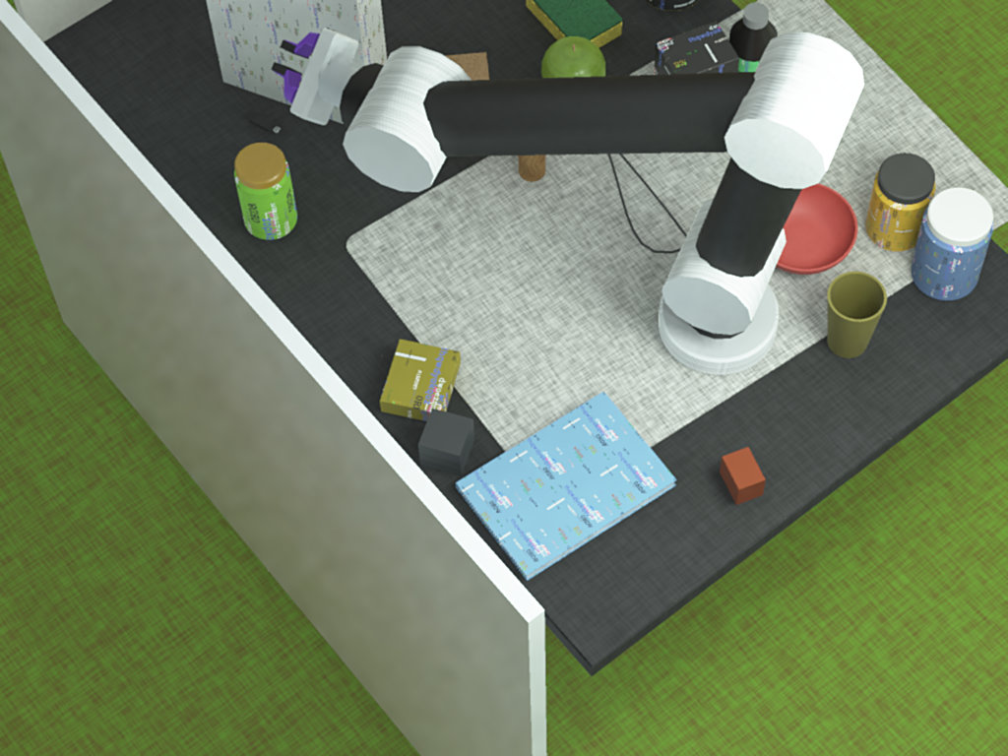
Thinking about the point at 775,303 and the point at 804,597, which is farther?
the point at 804,597

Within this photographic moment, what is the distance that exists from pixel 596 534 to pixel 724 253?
0.344 metres

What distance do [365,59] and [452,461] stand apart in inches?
19.63

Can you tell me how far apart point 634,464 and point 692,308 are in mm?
186

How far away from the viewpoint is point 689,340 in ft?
8.596

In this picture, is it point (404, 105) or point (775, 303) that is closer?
point (404, 105)

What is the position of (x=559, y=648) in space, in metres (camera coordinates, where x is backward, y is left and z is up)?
(-3.138, -0.076, -0.371)

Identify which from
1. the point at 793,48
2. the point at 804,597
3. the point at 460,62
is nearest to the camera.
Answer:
the point at 793,48

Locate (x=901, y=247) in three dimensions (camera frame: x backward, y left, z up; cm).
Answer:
(-270.0, -46.9, 15.4)

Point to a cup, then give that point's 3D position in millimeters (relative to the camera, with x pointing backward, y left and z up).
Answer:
(853,312), at (-2642, -405, 76)

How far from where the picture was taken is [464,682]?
2584 mm

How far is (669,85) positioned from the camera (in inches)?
90.05

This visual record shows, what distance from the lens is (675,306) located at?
2560mm

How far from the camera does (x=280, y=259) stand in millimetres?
2730

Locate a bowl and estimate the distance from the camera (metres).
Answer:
[818, 231], 2.726 metres

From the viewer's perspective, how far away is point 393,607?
104.89 inches

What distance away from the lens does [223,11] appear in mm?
2726

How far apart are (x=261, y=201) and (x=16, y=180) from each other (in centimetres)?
54.7

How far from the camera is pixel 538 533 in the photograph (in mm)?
2527
